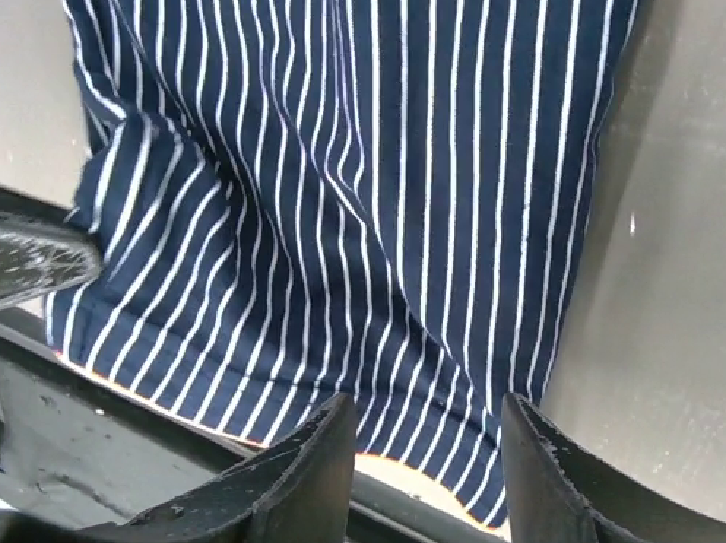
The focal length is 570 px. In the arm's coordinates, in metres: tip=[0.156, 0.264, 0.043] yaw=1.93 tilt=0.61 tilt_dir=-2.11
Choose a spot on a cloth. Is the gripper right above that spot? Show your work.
Cloth: pixel (333, 194)
Where the gripper would land: (458, 371)
Offset right in the picture ≈ -0.039 m
Offset up in the picture ≈ 0.048 m
Picture right, in the arm's axes = (cos(yaw), sin(yaw)) = (cos(1.93), sin(1.93)) = (-0.352, 0.936)
Picture up, in the arm's axes = (-sin(yaw), cos(yaw)) = (-0.936, -0.352)
Move = offset right × picture right + offset up × picture up = -0.039 × (-0.352, 0.936) + 0.048 × (-0.936, -0.352) = (-0.031, -0.053) m
New position = tip + move = (0.156, 0.264) + (-0.031, -0.053) = (0.125, 0.211) m
Distance to move = √((-0.031)² + (-0.053)²) = 0.061 m
Lined up (within 0.02 m)? 0.061 ≥ 0.02, so no
